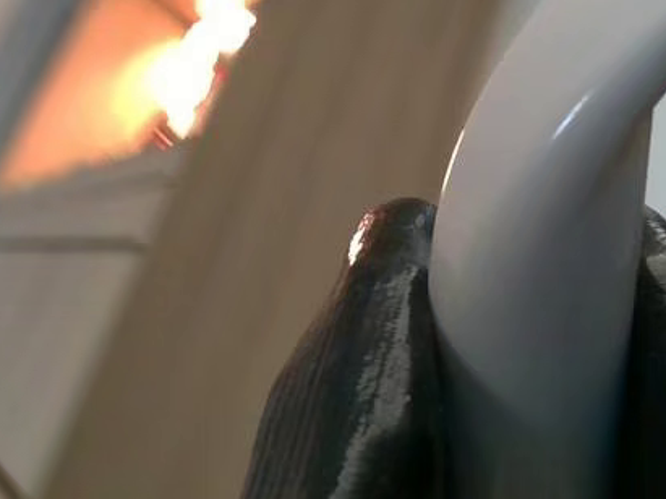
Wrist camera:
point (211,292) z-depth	87.3 cm
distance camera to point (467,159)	6.4 cm
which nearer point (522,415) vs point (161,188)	point (522,415)
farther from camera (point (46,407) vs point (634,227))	point (46,407)
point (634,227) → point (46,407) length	88.0 cm
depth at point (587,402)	6.3 cm
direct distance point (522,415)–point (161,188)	82.3 cm
